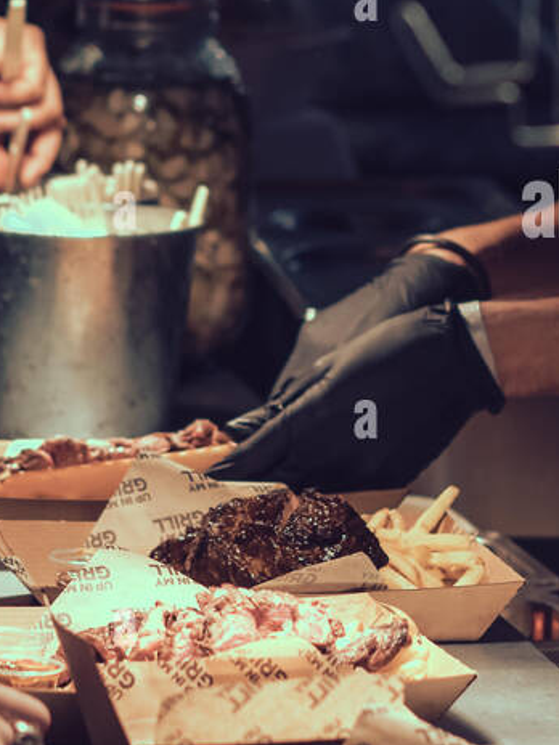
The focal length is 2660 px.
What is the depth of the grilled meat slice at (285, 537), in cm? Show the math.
Edges: (152, 553), (366, 522)
Actual size ≈ 17.0 cm
Apparent size = √((366 - 152)² + (553 - 522)²) = 216 px
Distance from the camera = focal length × actual size / apparent size = 2660 × 17.0 / 216 = 209.4 cm
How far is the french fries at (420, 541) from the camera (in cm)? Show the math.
Edges: (380, 578), (478, 545)
Actual size ≈ 8.4 cm
Apparent size = √((478 - 380)² + (578 - 545)²) = 103 px
Distance from the camera = focal length × actual size / apparent size = 2660 × 8.4 / 103 = 216.9 cm
